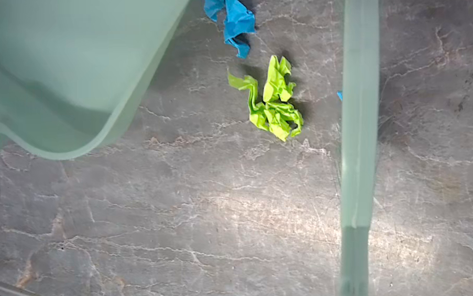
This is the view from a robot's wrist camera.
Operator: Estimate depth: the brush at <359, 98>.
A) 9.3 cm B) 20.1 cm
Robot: A
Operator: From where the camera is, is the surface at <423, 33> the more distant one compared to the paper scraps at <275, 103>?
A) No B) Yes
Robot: A
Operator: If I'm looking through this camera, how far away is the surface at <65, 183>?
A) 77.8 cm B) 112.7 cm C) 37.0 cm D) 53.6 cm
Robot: C
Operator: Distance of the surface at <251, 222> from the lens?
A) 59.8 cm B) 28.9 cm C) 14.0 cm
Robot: B
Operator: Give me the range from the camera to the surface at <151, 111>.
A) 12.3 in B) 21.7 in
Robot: A
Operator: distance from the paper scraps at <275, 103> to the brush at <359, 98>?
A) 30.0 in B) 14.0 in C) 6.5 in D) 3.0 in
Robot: C
